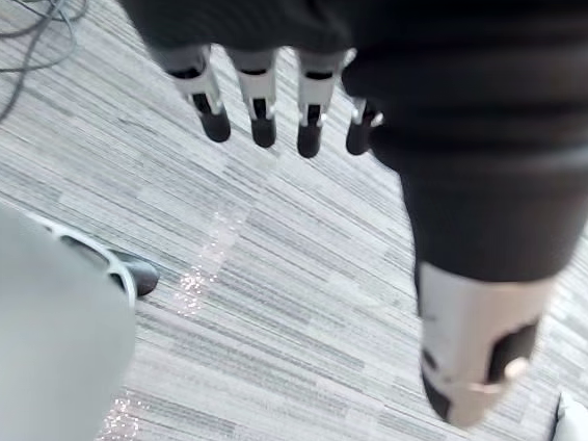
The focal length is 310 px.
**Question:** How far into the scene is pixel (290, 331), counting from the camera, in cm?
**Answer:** approx. 64.8 cm

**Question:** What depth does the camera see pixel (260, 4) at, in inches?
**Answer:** approx. 2.8 in

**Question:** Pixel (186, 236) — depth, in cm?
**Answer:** approx. 59.0 cm

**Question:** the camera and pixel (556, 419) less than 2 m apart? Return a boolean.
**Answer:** true

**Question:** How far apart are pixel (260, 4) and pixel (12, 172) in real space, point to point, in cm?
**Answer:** approx. 61.5 cm

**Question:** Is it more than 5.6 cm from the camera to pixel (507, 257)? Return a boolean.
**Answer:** true

